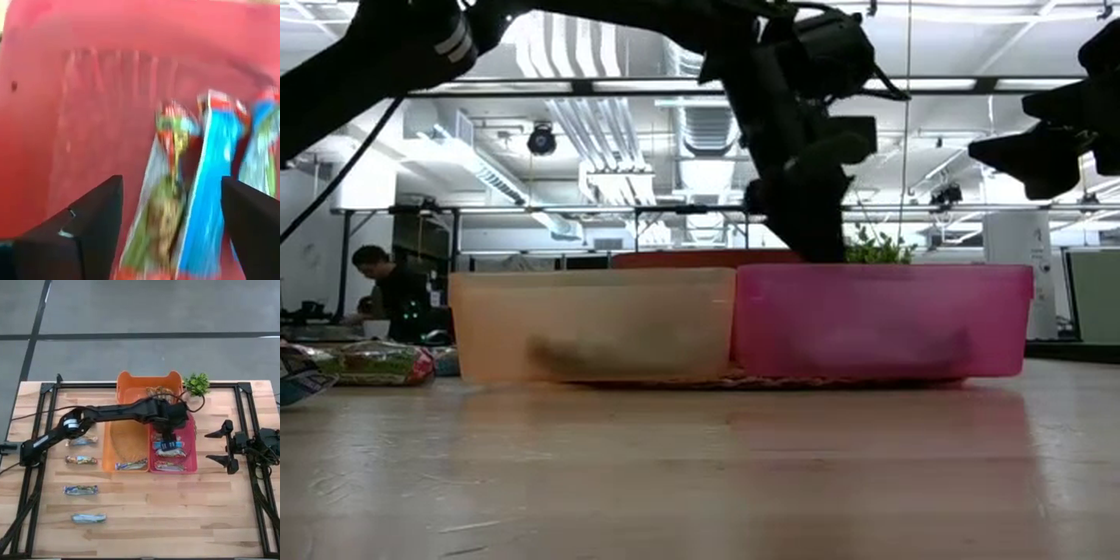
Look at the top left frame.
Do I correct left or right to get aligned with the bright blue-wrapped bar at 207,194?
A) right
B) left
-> A) right
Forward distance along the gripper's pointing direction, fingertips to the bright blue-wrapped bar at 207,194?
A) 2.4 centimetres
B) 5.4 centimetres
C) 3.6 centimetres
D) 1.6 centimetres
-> B) 5.4 centimetres
